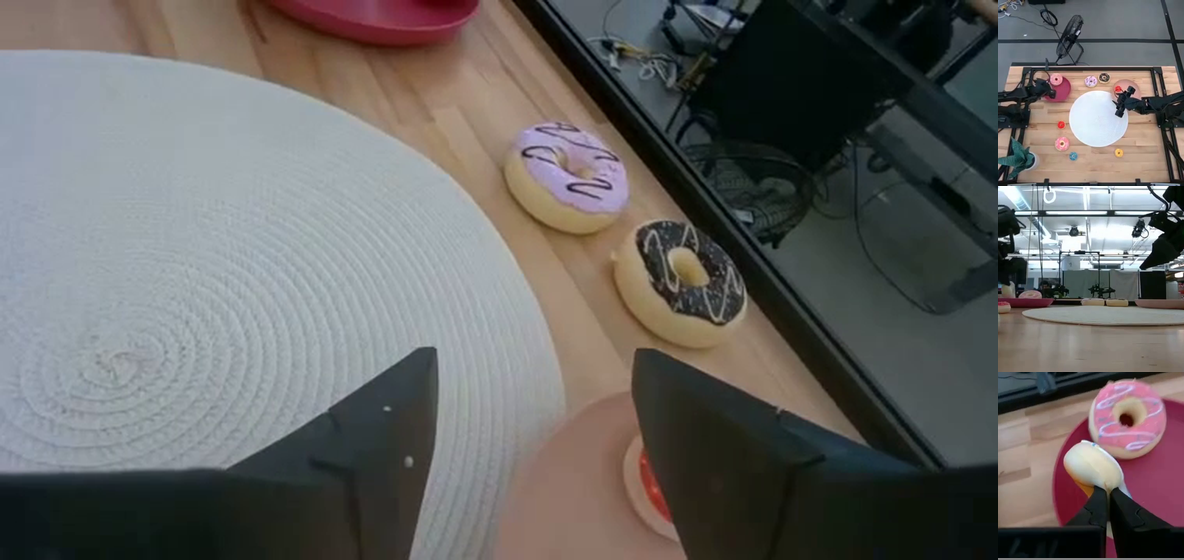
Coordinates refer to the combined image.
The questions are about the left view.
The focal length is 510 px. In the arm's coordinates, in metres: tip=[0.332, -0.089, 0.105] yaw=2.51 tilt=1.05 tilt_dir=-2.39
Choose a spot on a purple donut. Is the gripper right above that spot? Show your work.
Purple donut: pixel (569, 172)
Where the gripper would land: (427, 506)
Gap right in the image ~ 0.069 m
Gap up in the image ~ 0.203 m
Image right, in the arm's axes = (cos(yaw), sin(yaw)) = (cos(2.51), sin(2.51)) = (-0.807, 0.590)
Image up, in the arm's axes = (-sin(yaw), cos(yaw)) = (-0.590, -0.807)
Move = gap right * image right + gap up * image up = 0.069 * (-0.807, 0.590) + 0.203 * (-0.590, -0.807) = (-0.175, -0.123) m
Target = tip + move = (0.332, -0.089) + (-0.175, -0.123) = (0.157, -0.212) m
Distance to move = sqrt((-0.175)**2 + (-0.123)**2) = 0.214 m
Lined up (within 0.02 m)? 0.214 >= 0.02, so no
